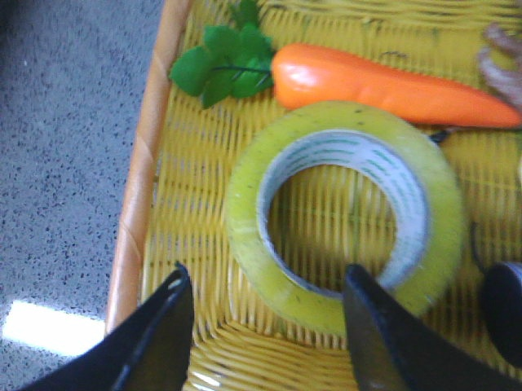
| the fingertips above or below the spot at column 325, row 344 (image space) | above |
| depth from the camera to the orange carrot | 23.1 cm |
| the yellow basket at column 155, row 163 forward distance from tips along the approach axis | 9.4 cm |
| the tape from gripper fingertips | 13.4 cm |
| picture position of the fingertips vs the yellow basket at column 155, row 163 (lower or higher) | lower |
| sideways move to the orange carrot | 7.5 cm to the right |
